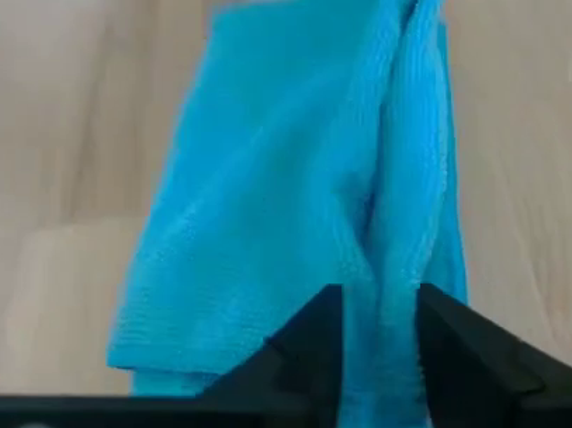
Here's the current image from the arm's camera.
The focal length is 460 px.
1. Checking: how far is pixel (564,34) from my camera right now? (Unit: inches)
About 7.1in.
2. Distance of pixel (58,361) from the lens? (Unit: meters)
Somewhere near 0.164m.
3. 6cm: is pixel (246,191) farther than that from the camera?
Yes
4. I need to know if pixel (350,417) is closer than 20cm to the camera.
Yes
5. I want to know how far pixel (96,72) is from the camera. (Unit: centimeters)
The camera is 22.4cm from pixel (96,72).
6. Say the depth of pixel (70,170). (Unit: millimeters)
201mm or so.
